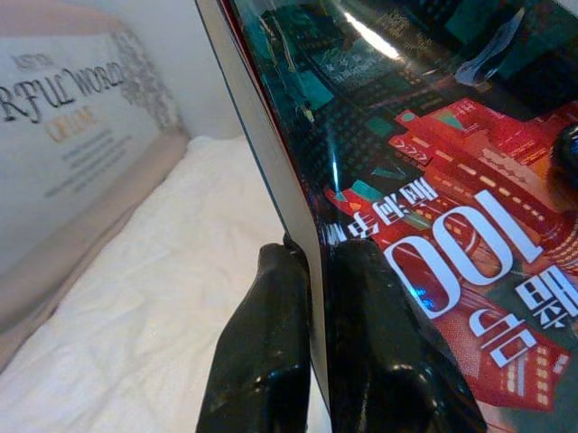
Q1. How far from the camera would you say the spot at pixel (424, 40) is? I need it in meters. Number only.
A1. 0.140

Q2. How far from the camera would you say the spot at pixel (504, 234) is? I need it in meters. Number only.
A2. 0.120

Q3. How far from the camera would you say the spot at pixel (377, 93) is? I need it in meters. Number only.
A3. 0.140

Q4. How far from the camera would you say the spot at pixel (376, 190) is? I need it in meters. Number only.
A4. 0.124

